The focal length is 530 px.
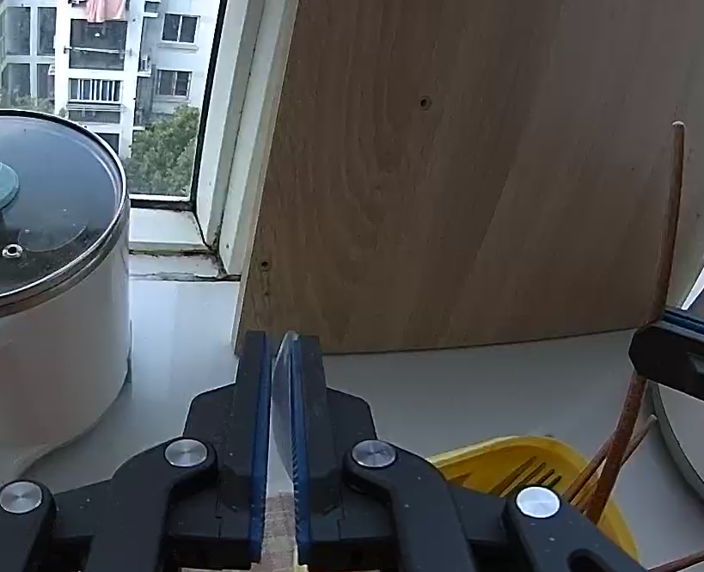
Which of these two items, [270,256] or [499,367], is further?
[499,367]

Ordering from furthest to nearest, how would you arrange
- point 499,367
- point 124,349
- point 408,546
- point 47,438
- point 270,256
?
1. point 499,367
2. point 270,256
3. point 124,349
4. point 47,438
5. point 408,546

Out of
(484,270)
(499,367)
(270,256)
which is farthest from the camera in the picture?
(499,367)

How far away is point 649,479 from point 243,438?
0.464m

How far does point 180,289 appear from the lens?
1.368 ft

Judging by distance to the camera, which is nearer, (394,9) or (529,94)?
(394,9)

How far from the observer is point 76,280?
0.700ft

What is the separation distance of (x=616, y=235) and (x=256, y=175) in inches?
13.09

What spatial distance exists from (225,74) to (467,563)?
0.359 m

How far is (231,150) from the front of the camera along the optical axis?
1.241ft

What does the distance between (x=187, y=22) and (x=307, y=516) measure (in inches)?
14.51

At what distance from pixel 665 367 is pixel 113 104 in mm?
402

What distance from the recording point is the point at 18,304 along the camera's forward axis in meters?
0.189

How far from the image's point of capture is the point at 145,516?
6.5cm

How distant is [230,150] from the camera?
1.241ft

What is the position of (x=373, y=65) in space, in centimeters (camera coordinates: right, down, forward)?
(1.5, -12.4, 28.3)

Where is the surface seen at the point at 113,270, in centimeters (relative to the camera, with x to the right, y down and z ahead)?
(-11.8, -0.6, 24.5)

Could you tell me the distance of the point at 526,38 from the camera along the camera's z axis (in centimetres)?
30.1

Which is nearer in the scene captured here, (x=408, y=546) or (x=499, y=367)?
(x=408, y=546)

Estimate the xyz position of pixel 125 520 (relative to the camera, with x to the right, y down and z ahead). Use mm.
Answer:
(-30, 34, 64)

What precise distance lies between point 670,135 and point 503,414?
28.2 centimetres

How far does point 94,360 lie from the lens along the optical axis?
0.860 ft

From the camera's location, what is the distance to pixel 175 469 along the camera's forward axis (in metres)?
0.076
